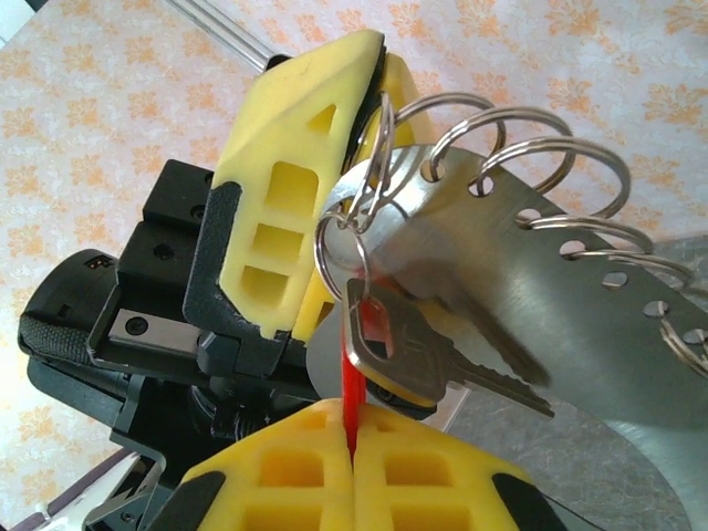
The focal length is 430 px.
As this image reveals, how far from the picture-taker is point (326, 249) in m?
0.09

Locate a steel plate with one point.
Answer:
(520, 288)

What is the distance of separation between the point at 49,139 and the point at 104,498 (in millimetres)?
674

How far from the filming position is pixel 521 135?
543 millimetres

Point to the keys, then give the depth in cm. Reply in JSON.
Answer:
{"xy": [404, 354], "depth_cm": 8.1}

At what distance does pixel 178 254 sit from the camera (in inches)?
5.19

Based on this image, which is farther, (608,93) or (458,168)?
(608,93)

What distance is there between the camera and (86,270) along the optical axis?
7.52 inches

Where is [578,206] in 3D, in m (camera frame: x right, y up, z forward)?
(0.305, 0.077, 0.598)

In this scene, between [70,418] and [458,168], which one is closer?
[458,168]

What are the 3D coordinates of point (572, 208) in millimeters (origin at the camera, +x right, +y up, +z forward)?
(304, 76, 610)

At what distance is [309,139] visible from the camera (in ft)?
0.26

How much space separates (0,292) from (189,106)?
41.5 cm

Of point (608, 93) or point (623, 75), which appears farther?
point (608, 93)

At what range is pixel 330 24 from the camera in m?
0.58

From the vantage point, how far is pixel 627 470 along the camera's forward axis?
38.5cm

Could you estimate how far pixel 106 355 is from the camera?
0.392ft

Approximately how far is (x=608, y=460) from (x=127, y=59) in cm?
87.7

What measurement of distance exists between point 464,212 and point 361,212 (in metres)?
0.02

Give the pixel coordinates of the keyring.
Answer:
(322,247)
